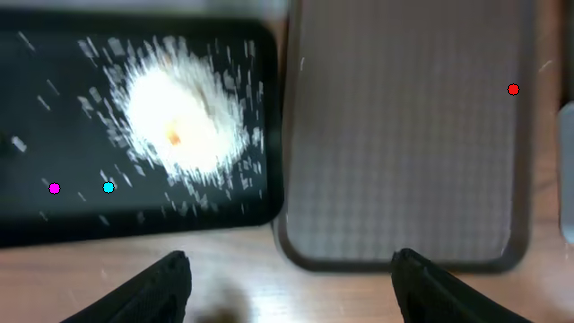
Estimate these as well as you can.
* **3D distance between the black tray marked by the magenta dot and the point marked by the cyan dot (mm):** 43
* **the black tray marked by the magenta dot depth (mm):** 251
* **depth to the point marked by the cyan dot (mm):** 260
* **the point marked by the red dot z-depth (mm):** 347
